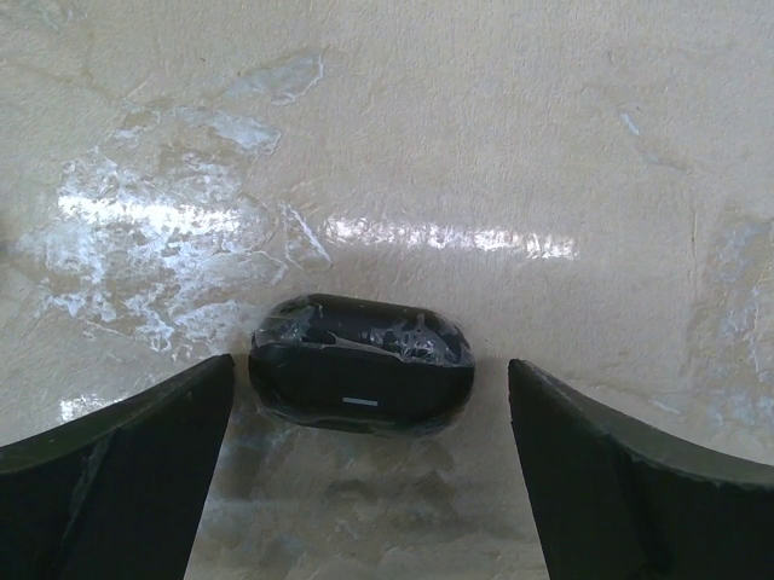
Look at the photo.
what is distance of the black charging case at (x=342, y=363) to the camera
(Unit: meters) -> approx. 0.131 meters
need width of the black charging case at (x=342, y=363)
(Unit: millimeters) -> approx. 38 millimeters
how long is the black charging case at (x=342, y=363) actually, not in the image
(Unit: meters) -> approx. 0.064 meters
